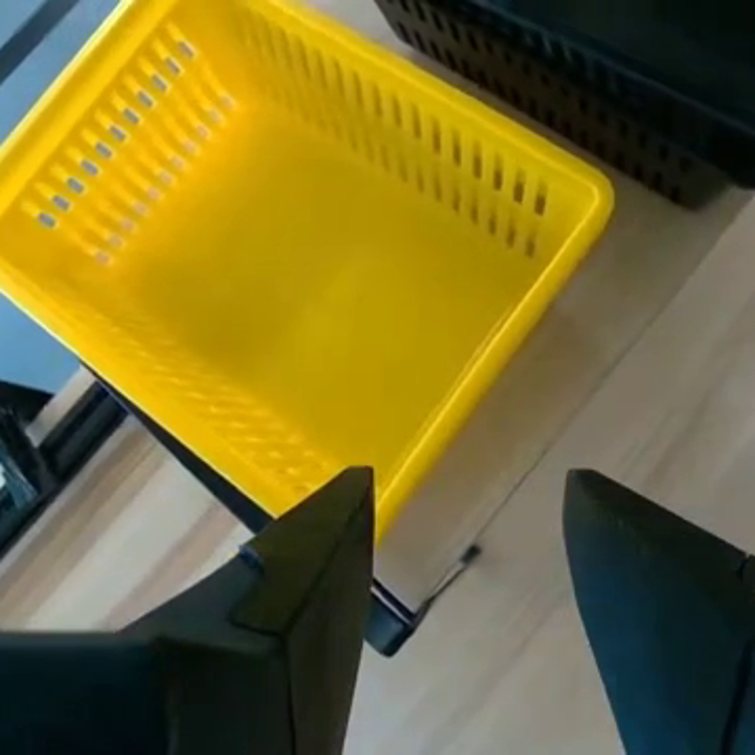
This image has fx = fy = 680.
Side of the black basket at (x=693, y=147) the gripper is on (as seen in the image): left
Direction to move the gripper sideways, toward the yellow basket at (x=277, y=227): left.
